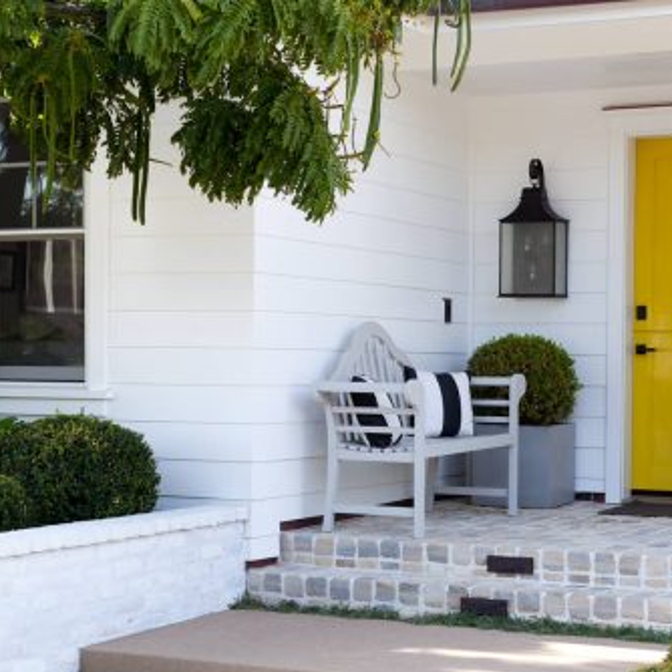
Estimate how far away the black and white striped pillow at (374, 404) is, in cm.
779.7
